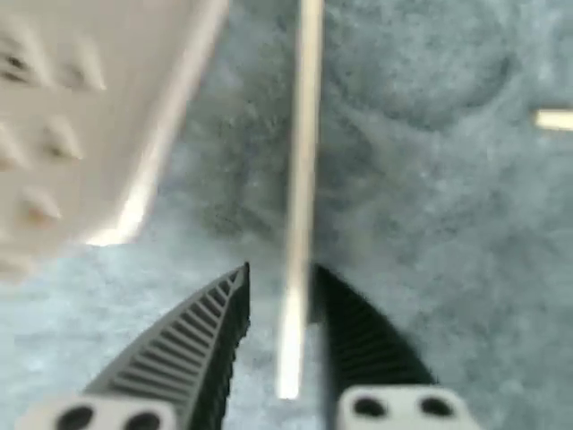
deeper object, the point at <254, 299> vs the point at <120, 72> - The point at <254, 299>
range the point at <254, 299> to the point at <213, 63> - 3 in
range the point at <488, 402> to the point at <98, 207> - 5 in
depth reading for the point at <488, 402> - 5 in
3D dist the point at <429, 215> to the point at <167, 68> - 3 in
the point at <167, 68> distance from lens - 4 in
